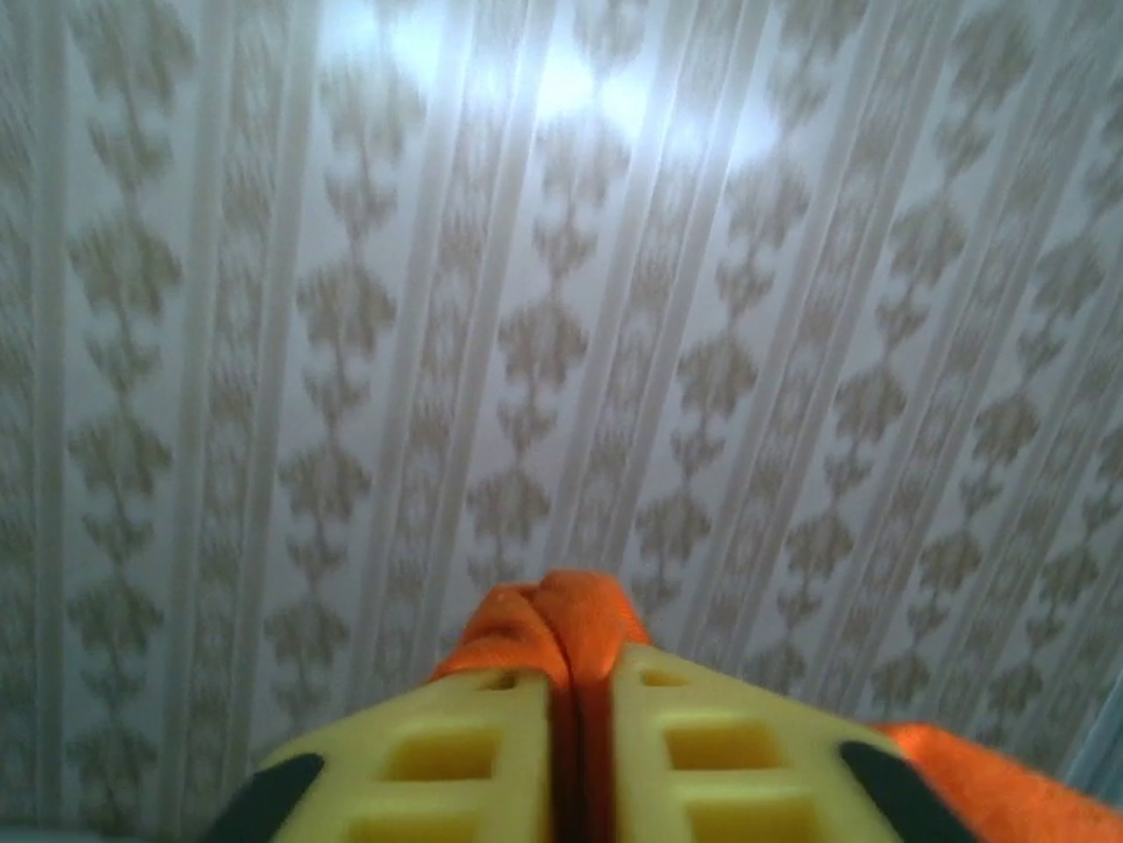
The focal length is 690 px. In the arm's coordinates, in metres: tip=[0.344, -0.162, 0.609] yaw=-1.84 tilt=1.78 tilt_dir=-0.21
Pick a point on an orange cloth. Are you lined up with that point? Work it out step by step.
Orange cloth: at (564, 627)
Where the gripper would land if lowered vertically: (580, 673)
Error right in the picture ≈ -0.004 m
Error up in the picture ≈ -0.003 m
Picture right, in the arm's axes = (cos(yaw), sin(yaw)) = (cos(-1.84), sin(-1.84)) = (-0.266, -0.964)
Picture up, in the arm's axes = (-sin(yaw), cos(yaw)) = (0.964, -0.266)
Move = error right · picture right + error up · picture up = -0.004 · (-0.266, -0.964) + (-0.003) · (0.964, -0.266) = (-0.002, 0.005) m
Target = tip + move = (0.344, -0.162) + (-0.002, 0.005) = (0.342, -0.157) m
Distance to move = √((-0.002)² + 0.005²) = 0.005 m
Lined up (within 0.02 m)? 0.005 < 0.02, so yes
